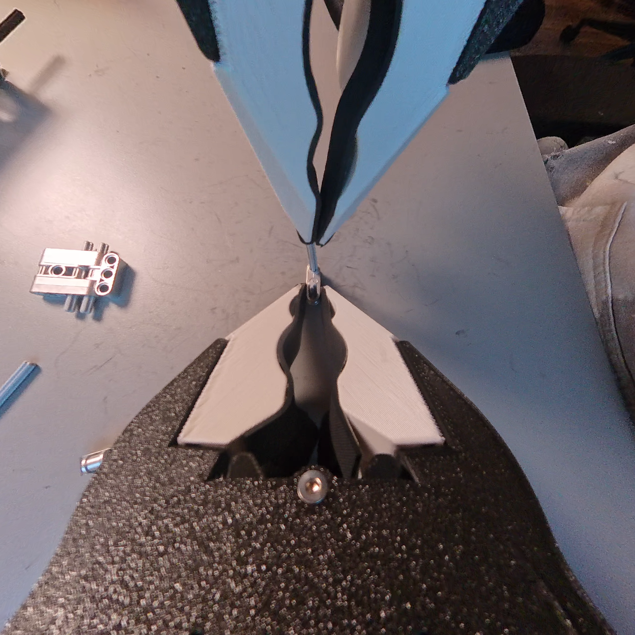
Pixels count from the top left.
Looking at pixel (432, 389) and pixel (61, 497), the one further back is pixel (61, 497).
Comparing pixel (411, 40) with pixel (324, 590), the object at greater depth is pixel (411, 40).
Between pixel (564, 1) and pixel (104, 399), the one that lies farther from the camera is pixel (564, 1).
